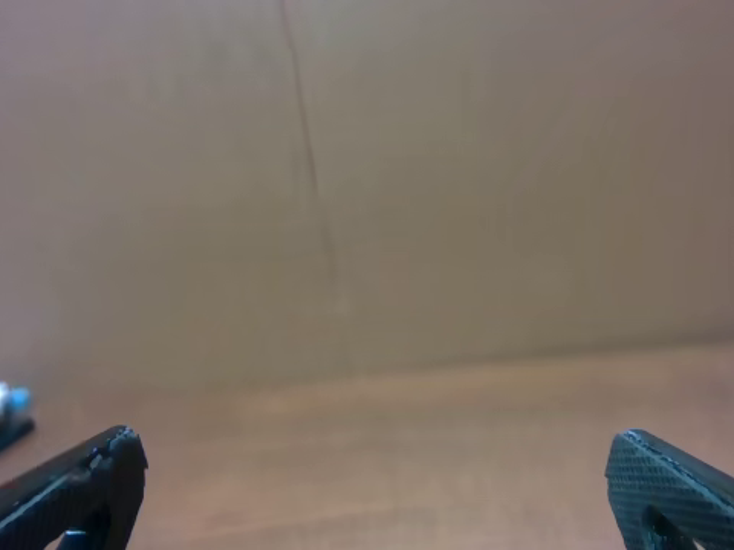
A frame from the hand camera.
range to the brown wall located at (379, 182): 58.6 centimetres.
less depth (the spot at pixel (399, 138) vs the spot at pixel (168, 373)): The spot at pixel (399, 138).
the spot at pixel (561, 291) depth estimate: 61.5 centimetres.
the spot at pixel (435, 106) depth: 54.8 centimetres.
